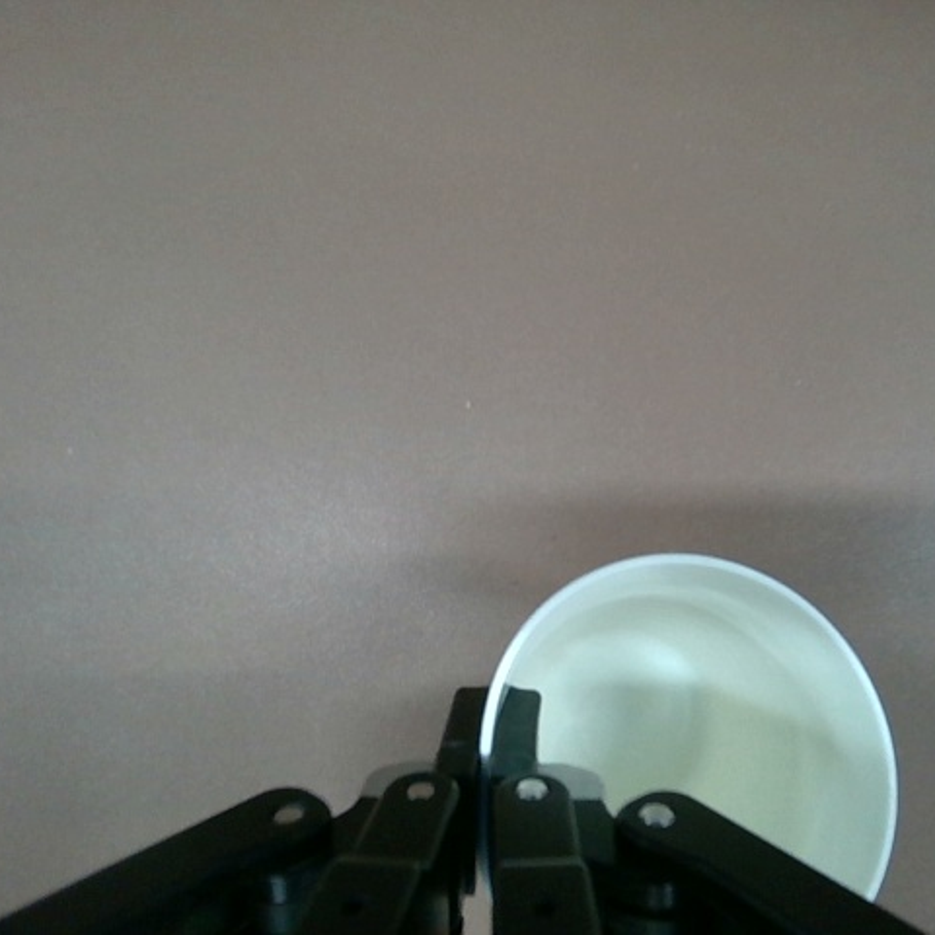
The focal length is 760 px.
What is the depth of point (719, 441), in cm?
22.5
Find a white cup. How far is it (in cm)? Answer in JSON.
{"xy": [684, 673], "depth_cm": 20.1}
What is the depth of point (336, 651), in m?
0.222
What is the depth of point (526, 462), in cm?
22.6
